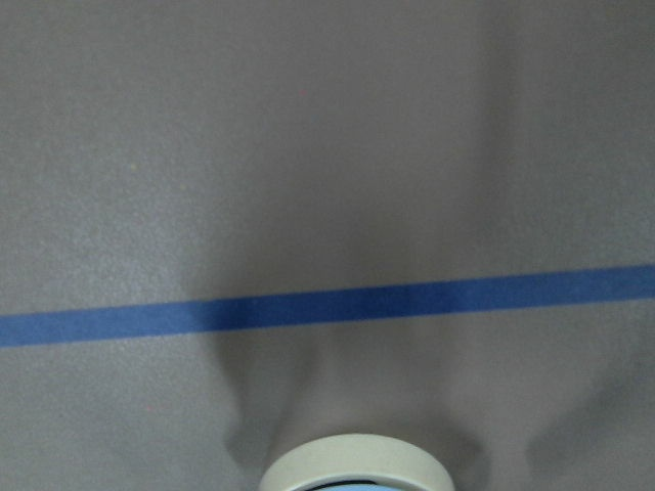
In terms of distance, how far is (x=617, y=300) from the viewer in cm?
12.9

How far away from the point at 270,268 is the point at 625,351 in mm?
105

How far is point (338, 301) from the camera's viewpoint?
0.131m

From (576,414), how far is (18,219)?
0.171 metres

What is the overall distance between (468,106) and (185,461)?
14.4 cm

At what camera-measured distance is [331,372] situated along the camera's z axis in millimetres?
143

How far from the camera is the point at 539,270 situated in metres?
0.125

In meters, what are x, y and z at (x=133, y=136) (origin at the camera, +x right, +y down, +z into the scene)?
(-0.045, -0.026, 0.110)

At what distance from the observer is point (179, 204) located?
0.118 meters

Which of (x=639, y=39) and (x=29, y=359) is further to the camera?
(x=29, y=359)

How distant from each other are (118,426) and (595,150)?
0.525 ft

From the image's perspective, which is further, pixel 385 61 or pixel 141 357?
pixel 141 357

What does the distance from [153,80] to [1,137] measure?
4.0 cm

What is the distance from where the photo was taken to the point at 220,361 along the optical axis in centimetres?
14.1

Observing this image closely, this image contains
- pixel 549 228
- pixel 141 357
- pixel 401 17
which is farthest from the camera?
pixel 141 357

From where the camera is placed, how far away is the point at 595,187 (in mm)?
114

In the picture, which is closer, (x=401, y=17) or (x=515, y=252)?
(x=401, y=17)

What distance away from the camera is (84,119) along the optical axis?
0.108 meters

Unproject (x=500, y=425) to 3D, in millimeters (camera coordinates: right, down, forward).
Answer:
(56, 57, 152)

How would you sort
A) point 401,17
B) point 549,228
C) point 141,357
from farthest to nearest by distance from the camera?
1. point 141,357
2. point 549,228
3. point 401,17

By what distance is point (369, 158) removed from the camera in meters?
0.112

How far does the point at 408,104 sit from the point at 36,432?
0.156 m

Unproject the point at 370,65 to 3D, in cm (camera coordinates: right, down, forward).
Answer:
(0.9, -3.9, 10.2)
